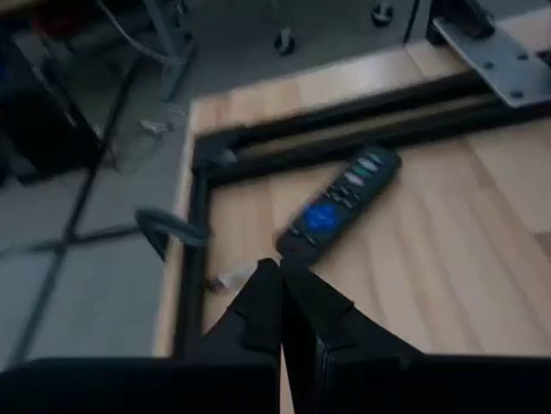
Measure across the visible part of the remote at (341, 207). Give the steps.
Physical span ≈ 3.6 cm
Edges: (323, 189), (354, 220)
Apparent span = sqrt((354 - 323)^2 + (220 - 189)^2) = 44 px
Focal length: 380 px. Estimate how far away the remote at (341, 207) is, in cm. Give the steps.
Depth = focal length * physical span / apparent span = 380 * 3.6 / 44 = 31.1 cm
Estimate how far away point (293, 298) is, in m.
0.080
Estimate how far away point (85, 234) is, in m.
1.723
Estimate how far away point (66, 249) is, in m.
1.688
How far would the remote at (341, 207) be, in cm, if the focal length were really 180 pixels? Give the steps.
Depth = focal length * physical span / apparent span = 180 * 3.6 / 44 = 14.7 cm
